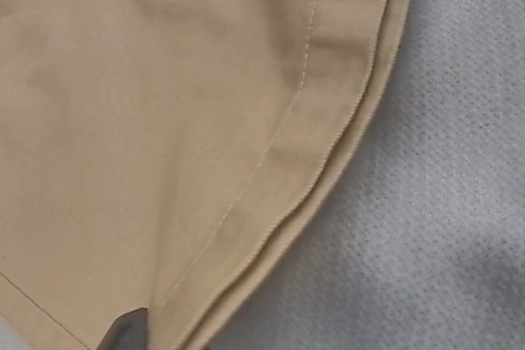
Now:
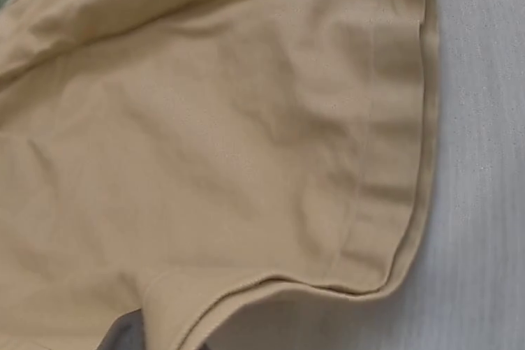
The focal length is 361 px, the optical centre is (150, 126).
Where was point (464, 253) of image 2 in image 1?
[464, 42]
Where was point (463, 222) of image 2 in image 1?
[458, 12]
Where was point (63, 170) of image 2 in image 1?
[30, 39]
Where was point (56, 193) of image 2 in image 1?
[23, 62]
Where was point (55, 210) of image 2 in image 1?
[21, 78]
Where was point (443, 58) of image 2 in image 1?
out of view
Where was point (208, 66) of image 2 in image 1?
out of view
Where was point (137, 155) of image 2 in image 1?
[105, 5]
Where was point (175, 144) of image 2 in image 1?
out of view
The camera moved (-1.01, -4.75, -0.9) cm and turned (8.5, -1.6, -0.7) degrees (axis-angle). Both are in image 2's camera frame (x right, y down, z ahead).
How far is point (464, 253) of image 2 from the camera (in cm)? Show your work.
In image 1: (464, 42)
Lens distortion: too large to triangulate
Depth by eye ≈ 8.4 cm
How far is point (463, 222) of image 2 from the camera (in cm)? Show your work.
In image 1: (458, 12)
Lens distortion: too large to triangulate
Depth by eye ≈ 8.8 cm
